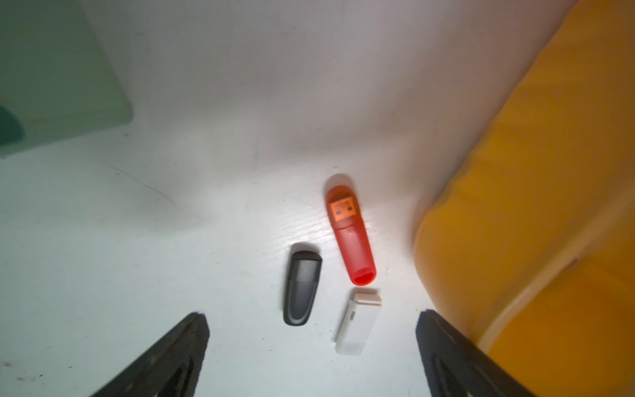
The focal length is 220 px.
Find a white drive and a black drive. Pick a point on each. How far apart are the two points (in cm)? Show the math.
White drive: at (357, 324), depth: about 15.4 cm
Black drive: at (302, 289), depth: about 13.5 cm
Gap across the image: about 4.7 cm
Depth gap = 15.4 - 13.5 = 1.9 cm
Distance = sqrt(gap across the image^2 + depth gap^2) = sqrt(4.7^2 + 1.9^2) = 5.1 cm
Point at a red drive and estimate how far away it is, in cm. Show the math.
Location: (351, 238)
Opposite edges: (336, 239), (366, 231)
Span in pixels = sqrt((366 - 336)^2 + (239 - 231)^2) = 31 px
Real span: about 1.7 cm
Depth = focal length * real span / span in pixels = 220 * 1.7 / 31 = 12.1 cm
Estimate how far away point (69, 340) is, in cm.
14.3
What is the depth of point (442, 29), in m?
0.09
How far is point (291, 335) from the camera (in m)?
0.16
